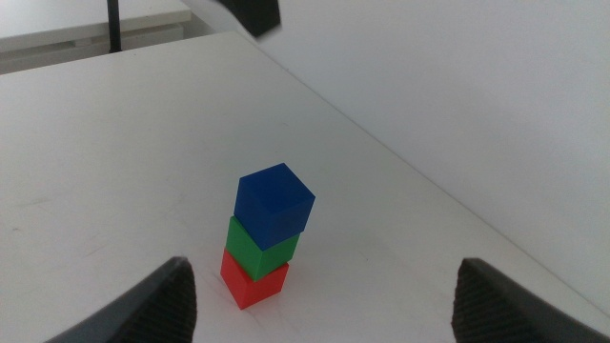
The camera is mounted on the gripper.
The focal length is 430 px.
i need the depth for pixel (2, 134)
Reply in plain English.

The camera is separated from pixel (2, 134) by 549mm.

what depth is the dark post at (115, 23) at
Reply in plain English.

Measured from the camera, the dark post at (115, 23) is 765mm away.

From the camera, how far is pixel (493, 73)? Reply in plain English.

The camera is separated from pixel (493, 73) by 562mm.

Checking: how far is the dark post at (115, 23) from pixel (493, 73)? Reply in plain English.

A string stretched from the dark post at (115, 23) to pixel (493, 73) would measure 627mm.

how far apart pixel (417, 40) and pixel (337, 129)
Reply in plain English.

Measured in 3D, the distance from pixel (417, 40) to pixel (337, 129) is 186mm.

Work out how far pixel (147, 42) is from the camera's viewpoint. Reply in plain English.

Pixel (147, 42) lies at roughly 897mm from the camera.

